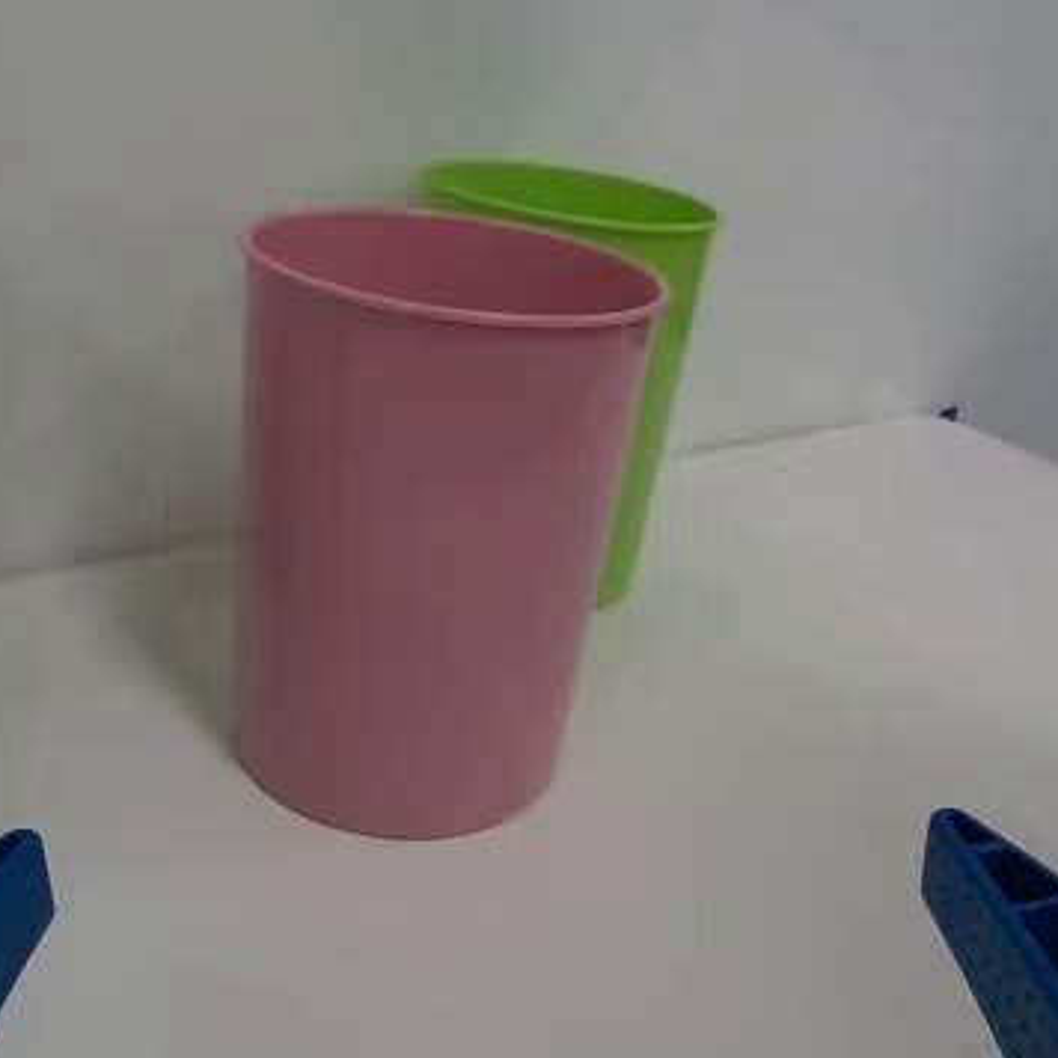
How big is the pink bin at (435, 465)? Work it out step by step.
Physical span ≈ 26.7 cm
Edges: (445, 837), (455, 219)
Span in the image = √((455 − 445)² + (837 − 219)²) = 618 px
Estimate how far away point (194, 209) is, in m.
0.586
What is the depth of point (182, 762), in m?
0.498
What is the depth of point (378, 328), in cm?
37.2
